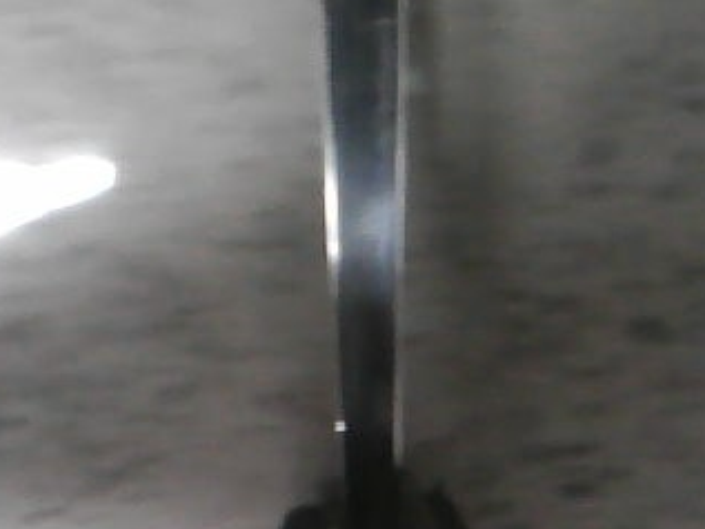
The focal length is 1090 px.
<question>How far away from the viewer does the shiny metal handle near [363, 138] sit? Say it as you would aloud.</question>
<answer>Eleven centimetres</answer>
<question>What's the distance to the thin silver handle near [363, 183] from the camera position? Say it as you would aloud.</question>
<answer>Eleven centimetres</answer>
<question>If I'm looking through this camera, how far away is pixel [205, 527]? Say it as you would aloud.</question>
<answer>Twelve centimetres</answer>
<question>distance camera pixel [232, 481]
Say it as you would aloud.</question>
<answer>Twelve centimetres</answer>
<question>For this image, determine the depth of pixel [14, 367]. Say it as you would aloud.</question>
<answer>Eleven centimetres</answer>
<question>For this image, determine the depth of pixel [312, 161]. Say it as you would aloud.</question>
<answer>Eleven centimetres</answer>
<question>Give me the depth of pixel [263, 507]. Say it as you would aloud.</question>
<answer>Twelve centimetres</answer>
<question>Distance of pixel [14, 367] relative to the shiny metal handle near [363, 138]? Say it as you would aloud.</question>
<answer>Four centimetres</answer>
